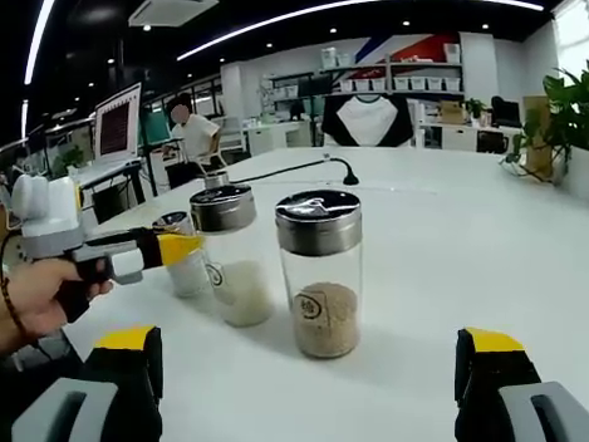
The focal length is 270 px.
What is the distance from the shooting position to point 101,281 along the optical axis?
0.19 meters

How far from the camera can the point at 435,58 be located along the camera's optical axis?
150.69 inches

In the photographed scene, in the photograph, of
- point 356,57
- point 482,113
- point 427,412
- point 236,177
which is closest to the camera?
point 427,412

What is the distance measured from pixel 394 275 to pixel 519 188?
498 mm

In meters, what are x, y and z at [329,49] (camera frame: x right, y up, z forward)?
(0.662, 3.425, 4.456)

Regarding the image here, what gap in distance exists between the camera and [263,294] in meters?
0.23

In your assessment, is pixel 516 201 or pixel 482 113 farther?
pixel 482 113

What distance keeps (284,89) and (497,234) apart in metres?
5.90

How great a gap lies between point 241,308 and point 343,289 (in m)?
0.10

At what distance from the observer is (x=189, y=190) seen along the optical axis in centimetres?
73.9

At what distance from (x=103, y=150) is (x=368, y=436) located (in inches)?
41.77

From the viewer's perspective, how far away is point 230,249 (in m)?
0.20

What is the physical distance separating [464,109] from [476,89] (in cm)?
217.8

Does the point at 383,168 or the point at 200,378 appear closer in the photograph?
the point at 200,378

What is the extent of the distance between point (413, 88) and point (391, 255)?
4.91 meters

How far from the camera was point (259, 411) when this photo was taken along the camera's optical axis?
148mm

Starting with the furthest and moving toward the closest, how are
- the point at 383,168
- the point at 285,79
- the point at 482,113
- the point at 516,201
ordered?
the point at 285,79 → the point at 482,113 → the point at 383,168 → the point at 516,201

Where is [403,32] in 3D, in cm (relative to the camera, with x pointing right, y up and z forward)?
(211.9, 375.3, 392.6)

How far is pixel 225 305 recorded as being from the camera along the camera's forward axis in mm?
224

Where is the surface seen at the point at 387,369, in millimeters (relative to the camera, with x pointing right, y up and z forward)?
(68, -113, 168)

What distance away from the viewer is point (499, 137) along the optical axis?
2.60 meters

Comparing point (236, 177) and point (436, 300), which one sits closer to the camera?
point (436, 300)

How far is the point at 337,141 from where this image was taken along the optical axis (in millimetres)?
1302
